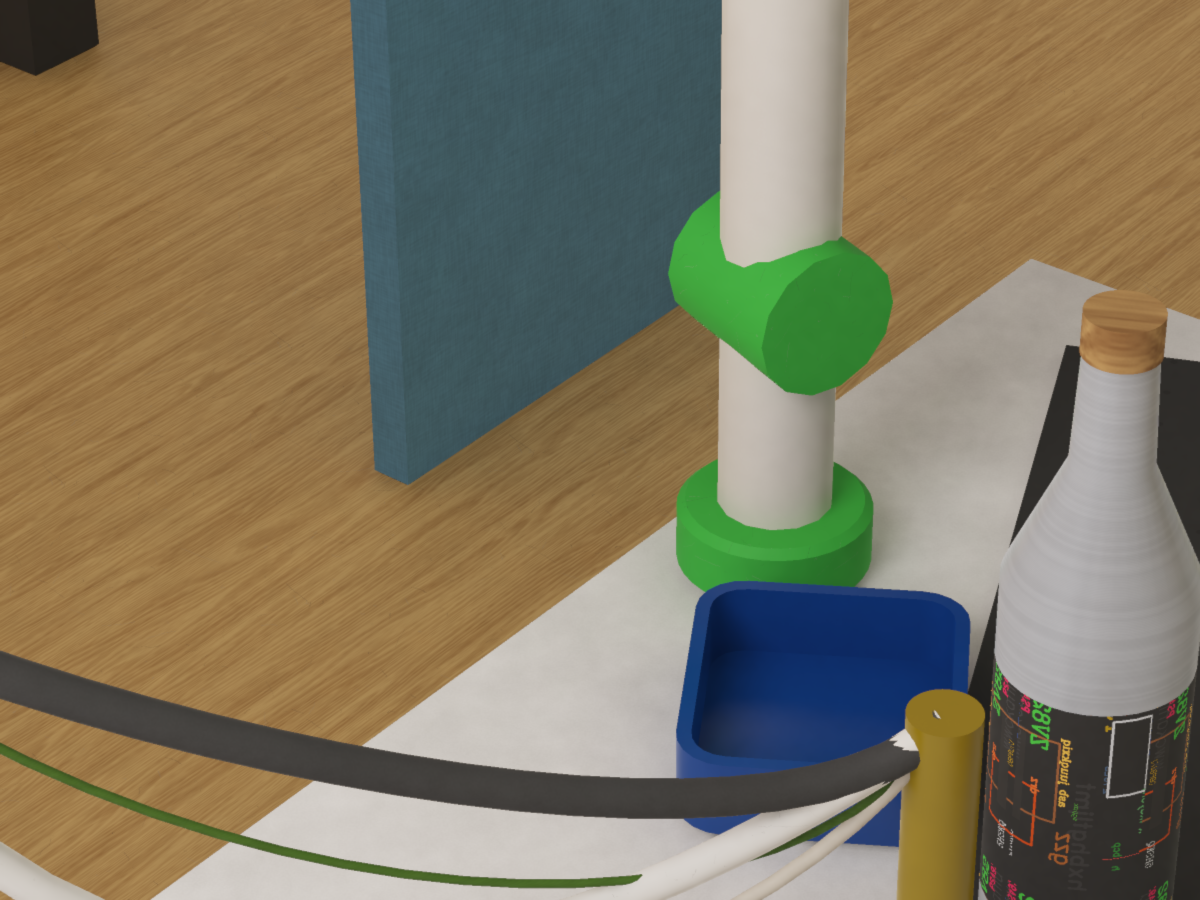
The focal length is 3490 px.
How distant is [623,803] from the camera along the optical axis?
1128 millimetres

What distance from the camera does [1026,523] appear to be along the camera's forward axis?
129.1 centimetres

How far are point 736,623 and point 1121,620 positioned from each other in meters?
0.322

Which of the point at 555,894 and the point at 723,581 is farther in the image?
the point at 723,581

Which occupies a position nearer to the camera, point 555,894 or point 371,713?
point 555,894

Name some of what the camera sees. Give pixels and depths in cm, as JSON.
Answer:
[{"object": "tray", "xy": [810, 680], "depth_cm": 154.8}]

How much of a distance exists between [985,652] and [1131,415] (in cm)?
34.6

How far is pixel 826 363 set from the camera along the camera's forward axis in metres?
1.540

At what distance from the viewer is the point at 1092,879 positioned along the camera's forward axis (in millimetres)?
1327

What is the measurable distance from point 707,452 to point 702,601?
6.111 ft

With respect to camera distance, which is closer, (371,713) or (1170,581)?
(1170,581)

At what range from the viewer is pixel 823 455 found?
1586mm

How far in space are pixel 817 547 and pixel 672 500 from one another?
1746 millimetres

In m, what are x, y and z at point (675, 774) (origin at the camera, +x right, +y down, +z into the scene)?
(0.033, 0.140, 1.502)

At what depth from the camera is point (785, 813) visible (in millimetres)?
1160

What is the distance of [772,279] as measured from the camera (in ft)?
4.962

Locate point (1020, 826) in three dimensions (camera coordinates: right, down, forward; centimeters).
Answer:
(16.0, 14.3, 132.8)

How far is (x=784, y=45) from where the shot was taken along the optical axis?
4.795ft
